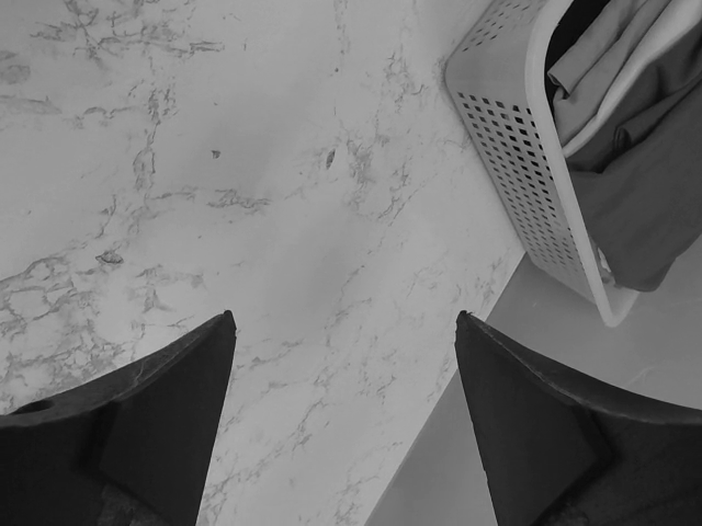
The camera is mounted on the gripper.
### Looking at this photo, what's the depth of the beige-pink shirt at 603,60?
11.5 in.

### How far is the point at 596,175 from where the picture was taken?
11.3 in.

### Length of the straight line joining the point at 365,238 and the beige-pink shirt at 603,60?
8.1 in.

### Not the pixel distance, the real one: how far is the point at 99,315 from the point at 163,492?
6.8 in.

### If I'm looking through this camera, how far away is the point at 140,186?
9.0 in.

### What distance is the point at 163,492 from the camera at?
3.6 in.

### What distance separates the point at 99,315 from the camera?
9.2 in.

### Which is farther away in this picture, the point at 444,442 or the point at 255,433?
The point at 444,442.

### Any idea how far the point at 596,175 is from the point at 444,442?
13.4 in.

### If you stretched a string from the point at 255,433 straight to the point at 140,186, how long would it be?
7.7 in.

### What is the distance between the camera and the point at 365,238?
13.2 in.

